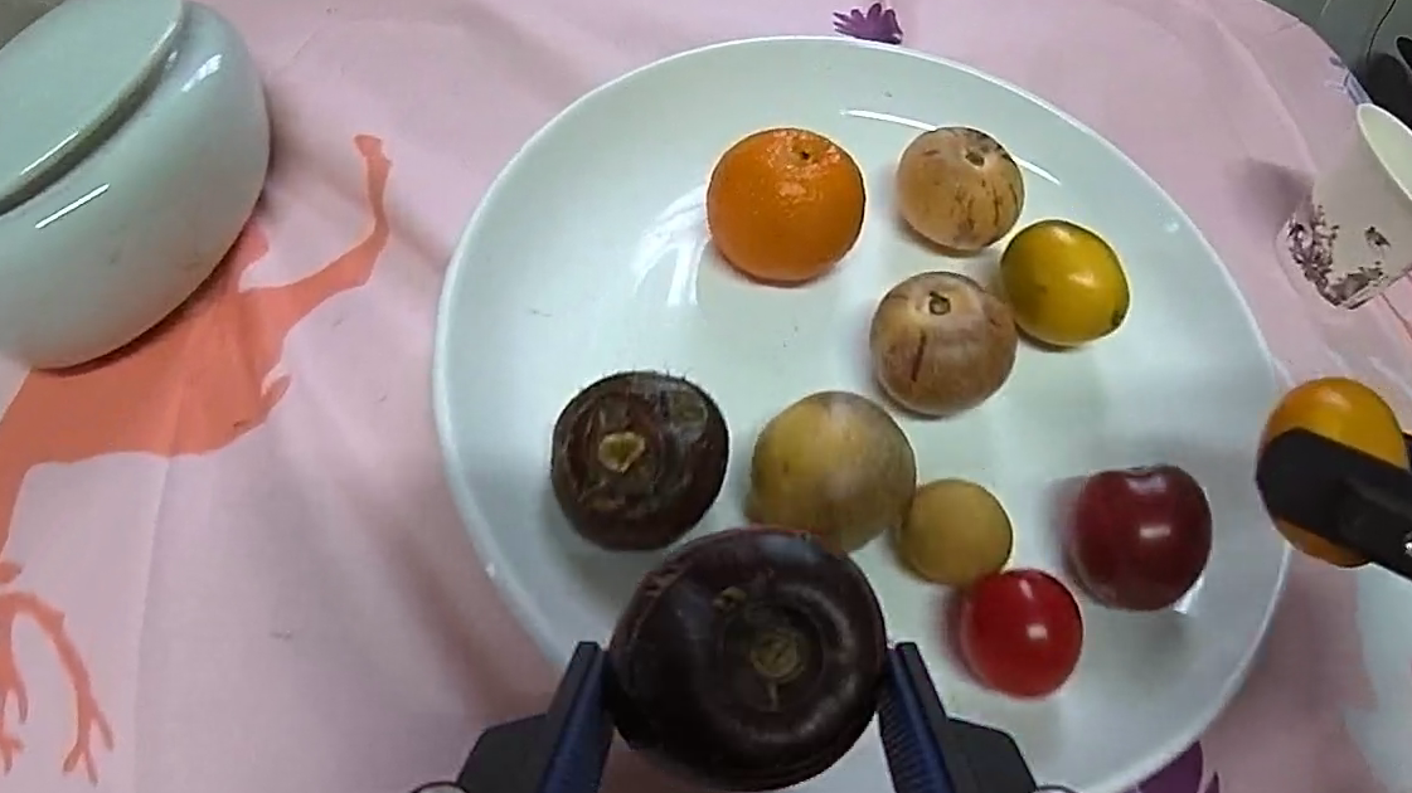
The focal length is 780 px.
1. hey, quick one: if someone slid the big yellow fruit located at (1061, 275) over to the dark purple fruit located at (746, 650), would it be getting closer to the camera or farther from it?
Closer
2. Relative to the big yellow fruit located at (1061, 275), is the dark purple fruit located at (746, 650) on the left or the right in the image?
Left
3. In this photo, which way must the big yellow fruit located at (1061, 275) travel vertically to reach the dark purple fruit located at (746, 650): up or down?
Down
